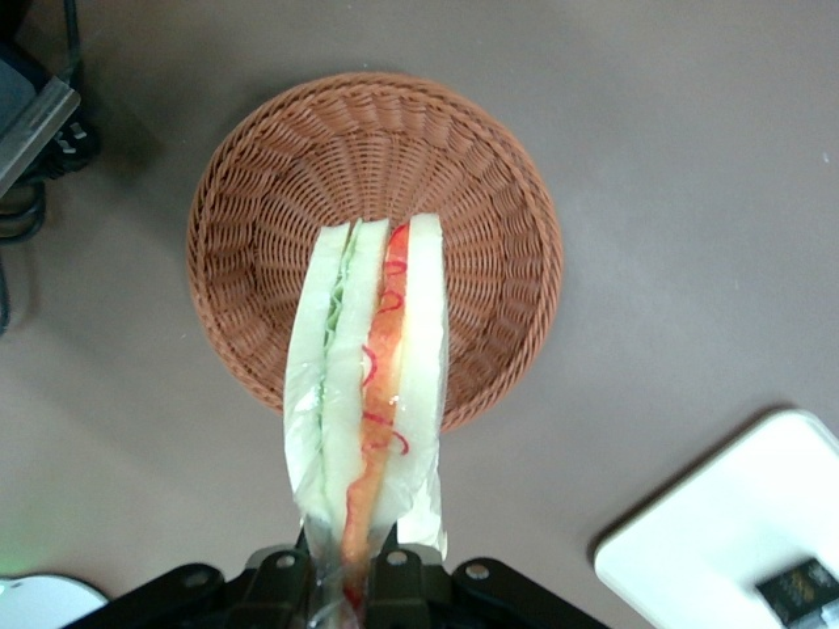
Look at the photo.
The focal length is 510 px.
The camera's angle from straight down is 17°.
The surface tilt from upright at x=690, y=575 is 89°.
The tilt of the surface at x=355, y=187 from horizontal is 5°.
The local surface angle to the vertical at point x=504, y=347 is 27°.
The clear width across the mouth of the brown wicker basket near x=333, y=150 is 0.265 m.
